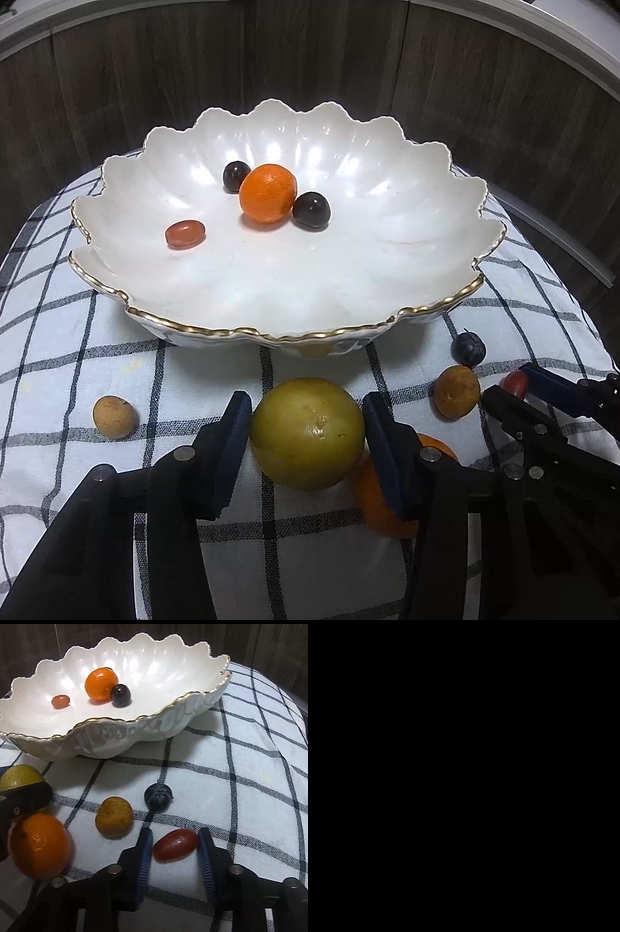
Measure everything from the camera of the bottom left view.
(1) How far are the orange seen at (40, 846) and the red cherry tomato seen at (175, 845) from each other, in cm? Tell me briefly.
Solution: About 8.3 cm, straight-line.
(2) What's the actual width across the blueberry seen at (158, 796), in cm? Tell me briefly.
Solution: My estimate is 2.1 cm.
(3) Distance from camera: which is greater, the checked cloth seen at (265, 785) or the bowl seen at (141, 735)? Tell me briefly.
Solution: The checked cloth, by depth.
